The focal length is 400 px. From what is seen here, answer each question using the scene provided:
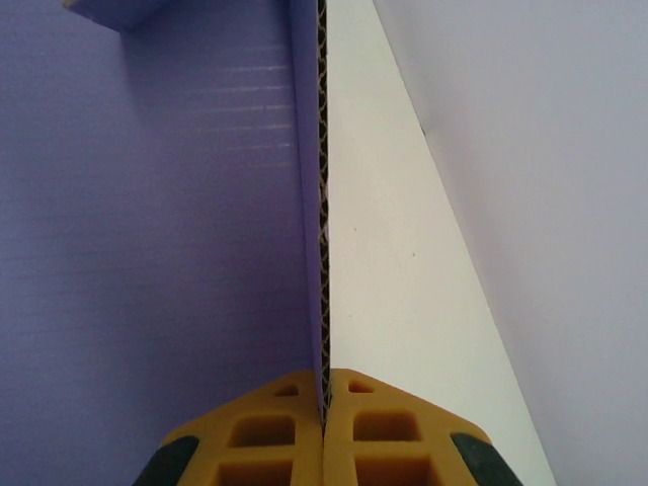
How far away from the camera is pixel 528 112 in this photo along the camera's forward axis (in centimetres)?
36.5

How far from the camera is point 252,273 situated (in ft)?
0.397

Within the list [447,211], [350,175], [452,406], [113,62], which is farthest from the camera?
[447,211]

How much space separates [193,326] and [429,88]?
37.4 centimetres

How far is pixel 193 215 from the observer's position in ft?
0.386

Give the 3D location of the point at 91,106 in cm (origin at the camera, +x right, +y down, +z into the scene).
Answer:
(-6.8, -3.9, 11.4)

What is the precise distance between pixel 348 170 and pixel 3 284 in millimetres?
208

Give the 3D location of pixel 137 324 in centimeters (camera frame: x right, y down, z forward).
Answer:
(-5.8, 2.5, 12.0)

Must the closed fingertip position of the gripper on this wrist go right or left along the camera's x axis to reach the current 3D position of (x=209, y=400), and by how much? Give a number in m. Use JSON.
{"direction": "left", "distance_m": 0.038}

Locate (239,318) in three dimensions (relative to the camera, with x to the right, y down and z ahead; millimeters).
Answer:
(-27, 23, 122)

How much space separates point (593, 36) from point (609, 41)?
12 millimetres

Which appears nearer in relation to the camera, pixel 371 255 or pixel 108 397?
pixel 108 397

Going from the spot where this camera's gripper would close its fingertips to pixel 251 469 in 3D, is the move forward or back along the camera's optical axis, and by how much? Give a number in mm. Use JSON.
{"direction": "back", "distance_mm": 34}

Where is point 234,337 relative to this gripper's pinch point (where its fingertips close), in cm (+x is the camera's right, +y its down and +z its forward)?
(-2.9, -0.6, 2.9)

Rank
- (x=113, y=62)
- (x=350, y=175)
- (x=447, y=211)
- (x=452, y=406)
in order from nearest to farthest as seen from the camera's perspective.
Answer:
(x=113, y=62) → (x=350, y=175) → (x=452, y=406) → (x=447, y=211)

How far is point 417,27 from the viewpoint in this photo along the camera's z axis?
39.2cm

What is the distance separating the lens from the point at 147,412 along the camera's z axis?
123 millimetres

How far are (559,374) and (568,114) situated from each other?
0.295m

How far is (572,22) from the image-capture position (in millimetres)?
315

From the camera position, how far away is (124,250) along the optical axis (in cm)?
11.8

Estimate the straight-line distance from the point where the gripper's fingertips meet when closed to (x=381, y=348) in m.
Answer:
0.185

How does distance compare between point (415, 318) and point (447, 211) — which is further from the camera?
point (447, 211)

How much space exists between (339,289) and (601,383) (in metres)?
0.374

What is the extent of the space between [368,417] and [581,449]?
1.848 ft

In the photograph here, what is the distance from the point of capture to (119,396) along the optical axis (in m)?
0.122

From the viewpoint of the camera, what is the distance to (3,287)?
11.9 centimetres
